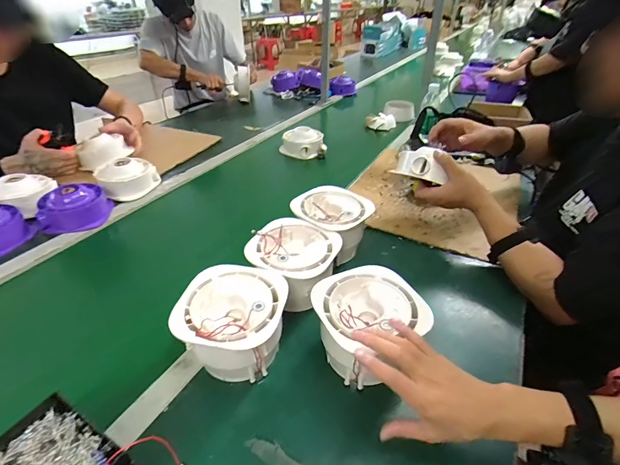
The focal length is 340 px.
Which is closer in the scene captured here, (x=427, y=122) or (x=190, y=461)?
(x=190, y=461)

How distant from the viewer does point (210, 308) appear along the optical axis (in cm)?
47.1

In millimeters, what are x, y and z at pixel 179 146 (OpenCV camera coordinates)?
(-427, -281, 1114)

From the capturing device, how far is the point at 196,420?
0.43m

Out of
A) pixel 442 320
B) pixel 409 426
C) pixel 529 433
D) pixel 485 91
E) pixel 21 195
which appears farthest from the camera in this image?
pixel 485 91

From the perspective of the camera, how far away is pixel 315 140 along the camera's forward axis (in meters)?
1.12

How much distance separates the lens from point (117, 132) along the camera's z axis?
1.00 m

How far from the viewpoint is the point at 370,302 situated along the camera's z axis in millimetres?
479

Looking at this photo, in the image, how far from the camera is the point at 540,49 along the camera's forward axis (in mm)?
2007

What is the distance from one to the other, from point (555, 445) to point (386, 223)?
20.18 inches

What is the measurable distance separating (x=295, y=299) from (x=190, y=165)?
703 mm

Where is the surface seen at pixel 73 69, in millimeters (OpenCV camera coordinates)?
(-811, -559, 1171)

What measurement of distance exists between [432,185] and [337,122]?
135.0cm

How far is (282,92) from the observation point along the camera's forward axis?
1.74 meters

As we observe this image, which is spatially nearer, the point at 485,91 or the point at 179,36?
the point at 179,36

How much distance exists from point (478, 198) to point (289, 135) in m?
0.68

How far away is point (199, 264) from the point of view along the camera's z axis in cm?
111.7

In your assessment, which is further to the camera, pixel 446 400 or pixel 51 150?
pixel 51 150

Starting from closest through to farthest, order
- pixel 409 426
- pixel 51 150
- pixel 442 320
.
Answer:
pixel 409 426 < pixel 442 320 < pixel 51 150

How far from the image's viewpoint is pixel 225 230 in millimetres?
1141

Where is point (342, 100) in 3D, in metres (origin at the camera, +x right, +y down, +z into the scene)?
(0.179, -0.721, 1.870)

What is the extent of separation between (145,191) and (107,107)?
0.64 m

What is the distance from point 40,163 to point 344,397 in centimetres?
95.3
